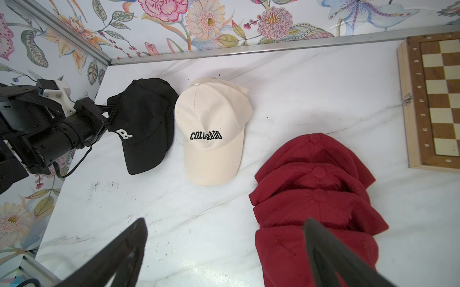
[request] The black cap at (x=141, y=118): how far in front of the fingers, along the direction the hand points (inches)? Leave out the unit.
[reply] 14.5
[request] gripper to the black cap at (x=141, y=118): go left or go right?
[reply] left
